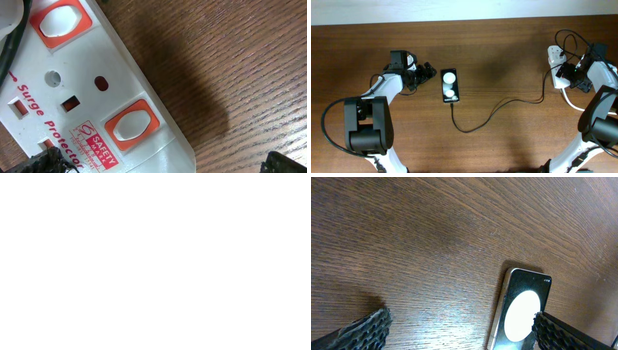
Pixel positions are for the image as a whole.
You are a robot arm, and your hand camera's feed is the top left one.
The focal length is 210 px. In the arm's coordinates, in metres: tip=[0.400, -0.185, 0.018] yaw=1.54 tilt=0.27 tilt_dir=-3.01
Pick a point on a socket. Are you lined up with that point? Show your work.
Socket: at (90, 90)
Going straight down, the gripper lands at: (165, 154)
Gap right in the image: about -0.035 m
Gap up in the image: about 0.031 m
Image right, in the arm's axes = (cos(yaw), sin(yaw)) = (cos(1.54), sin(1.54)) = (0.031, 1.000)
Image up, in the arm's axes = (-sin(yaw), cos(yaw)) = (-1.000, 0.031)
Move = gap right * image right + gap up * image up = -0.035 * (0.031, 1.000) + 0.031 * (-1.000, 0.031) = (-0.032, -0.034) m
Goal = tip + move = (0.400, -0.185) + (-0.032, -0.034) = (0.368, -0.219) m
Distance to move = sqrt((-0.032)^2 + (-0.034)^2) = 0.047 m
Lined up (within 0.02 m)? 0.047 >= 0.02, so no
